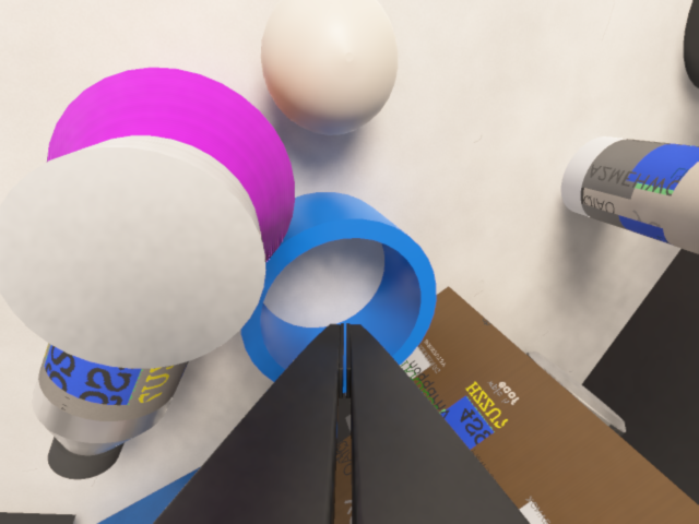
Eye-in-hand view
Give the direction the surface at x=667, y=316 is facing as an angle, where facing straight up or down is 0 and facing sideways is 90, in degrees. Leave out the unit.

90

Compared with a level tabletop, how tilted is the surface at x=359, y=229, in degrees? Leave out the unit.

0

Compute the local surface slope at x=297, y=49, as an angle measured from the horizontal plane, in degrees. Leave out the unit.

37

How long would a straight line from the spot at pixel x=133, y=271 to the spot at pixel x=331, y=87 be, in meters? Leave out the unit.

0.10

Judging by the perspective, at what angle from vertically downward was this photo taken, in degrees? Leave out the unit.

29

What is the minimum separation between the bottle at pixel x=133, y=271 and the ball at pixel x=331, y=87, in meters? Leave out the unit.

0.01

